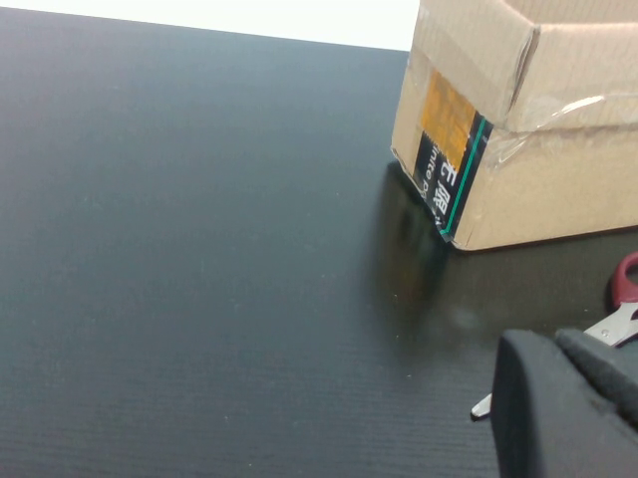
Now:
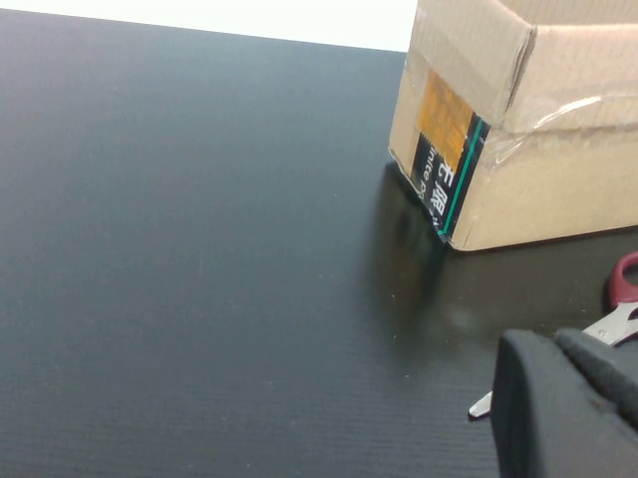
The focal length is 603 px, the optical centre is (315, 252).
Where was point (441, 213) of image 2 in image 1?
[443, 212]
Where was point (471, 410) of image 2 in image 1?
[473, 410]
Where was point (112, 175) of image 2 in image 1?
[113, 174]
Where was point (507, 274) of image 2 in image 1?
[510, 273]
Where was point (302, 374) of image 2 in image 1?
[304, 374]
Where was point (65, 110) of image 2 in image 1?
[66, 108]
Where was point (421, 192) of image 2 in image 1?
[423, 191]
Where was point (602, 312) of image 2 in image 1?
[605, 312]
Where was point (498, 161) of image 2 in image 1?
[501, 161]
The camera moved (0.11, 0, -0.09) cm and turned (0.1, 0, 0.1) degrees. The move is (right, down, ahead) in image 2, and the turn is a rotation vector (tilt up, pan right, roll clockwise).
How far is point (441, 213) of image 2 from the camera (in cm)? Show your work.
In image 1: (443, 212)
Lens distortion: small
Without the rotation = (443, 212) rotated by (-0.1, 0, -0.1) degrees = (443, 213)
Disparity in x = 443 − 441 = 2 px, too small to triangulate
Depth by eye ≈ 35.1 cm
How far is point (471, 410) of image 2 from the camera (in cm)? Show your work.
In image 1: (473, 410)
Lens distortion: small
Without the rotation = (473, 410) rotated by (-0.1, 0, -0.1) degrees = (473, 411)
Disparity in x = 473 − 471 = 2 px, too small to triangulate
Depth by eye ≈ 26.5 cm
